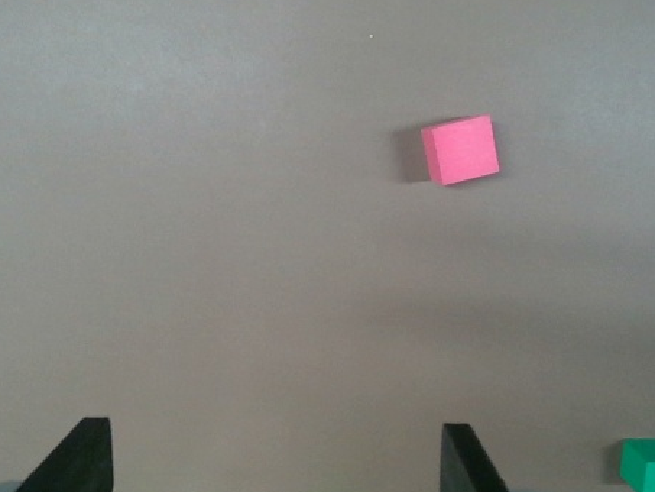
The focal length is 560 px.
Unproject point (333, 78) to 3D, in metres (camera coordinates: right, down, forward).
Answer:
(0.006, -0.182, 0.611)

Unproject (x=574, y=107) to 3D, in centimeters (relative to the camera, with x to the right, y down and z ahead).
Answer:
(27.3, -15.2, 62.2)

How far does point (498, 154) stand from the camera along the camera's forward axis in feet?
2.067

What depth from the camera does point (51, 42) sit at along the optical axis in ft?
1.960

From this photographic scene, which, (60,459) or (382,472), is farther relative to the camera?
(382,472)

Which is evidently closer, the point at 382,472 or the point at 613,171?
the point at 613,171

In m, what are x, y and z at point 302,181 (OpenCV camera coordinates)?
(-0.028, -0.073, 0.632)

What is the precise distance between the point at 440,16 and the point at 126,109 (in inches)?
14.04

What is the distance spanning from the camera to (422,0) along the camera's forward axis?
1.957ft

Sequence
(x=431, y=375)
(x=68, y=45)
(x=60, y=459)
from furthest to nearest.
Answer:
(x=431, y=375) > (x=68, y=45) > (x=60, y=459)

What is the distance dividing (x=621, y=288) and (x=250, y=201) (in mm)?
444

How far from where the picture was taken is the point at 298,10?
0.596 m

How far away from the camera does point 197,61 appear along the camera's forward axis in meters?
0.605

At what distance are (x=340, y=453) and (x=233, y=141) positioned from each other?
1.319 ft

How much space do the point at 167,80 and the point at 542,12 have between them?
413mm

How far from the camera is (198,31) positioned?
23.56 inches

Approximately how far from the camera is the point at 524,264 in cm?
65.6

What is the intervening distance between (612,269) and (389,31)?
0.375 meters

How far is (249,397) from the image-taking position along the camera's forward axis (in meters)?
0.683

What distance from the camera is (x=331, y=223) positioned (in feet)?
2.107

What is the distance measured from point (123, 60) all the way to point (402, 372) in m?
0.480

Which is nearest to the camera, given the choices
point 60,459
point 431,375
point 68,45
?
point 60,459

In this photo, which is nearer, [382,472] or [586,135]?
[586,135]
